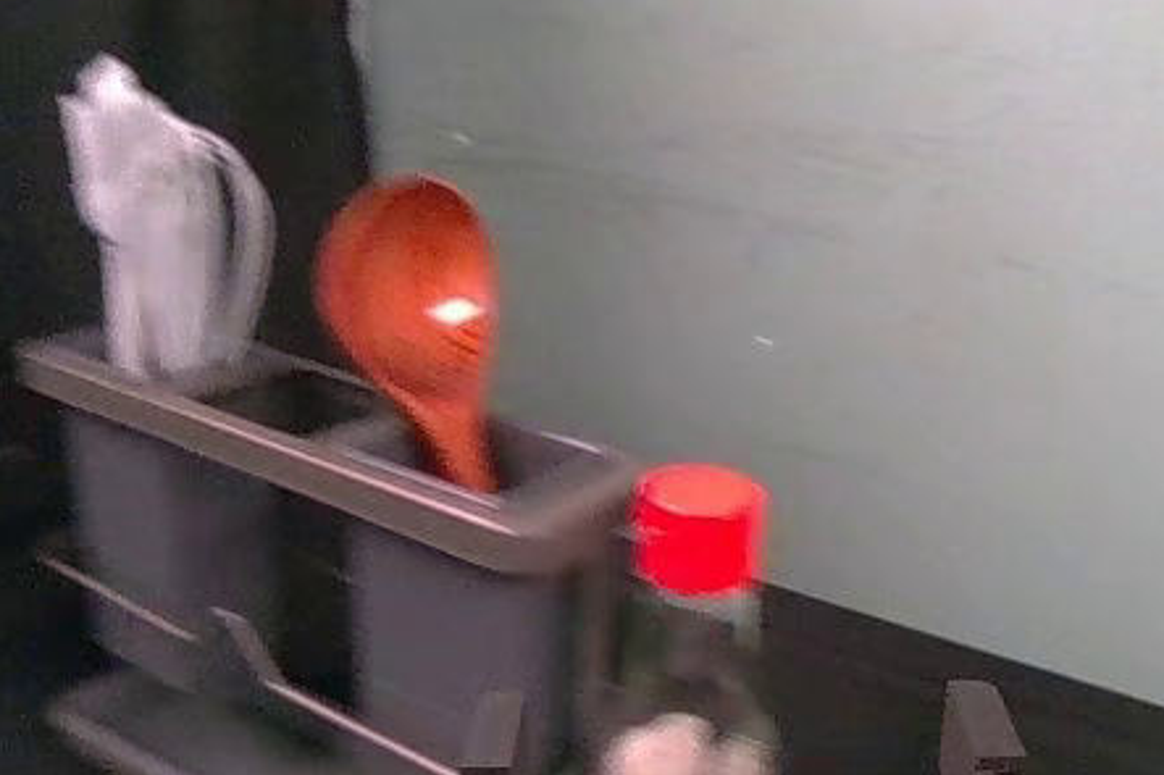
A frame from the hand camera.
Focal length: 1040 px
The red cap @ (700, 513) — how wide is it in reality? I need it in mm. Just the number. 32
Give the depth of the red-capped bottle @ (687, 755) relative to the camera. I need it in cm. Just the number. 25.9
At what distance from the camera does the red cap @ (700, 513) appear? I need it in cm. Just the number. 24.5
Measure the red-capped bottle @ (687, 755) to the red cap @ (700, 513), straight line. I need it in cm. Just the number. 6.5
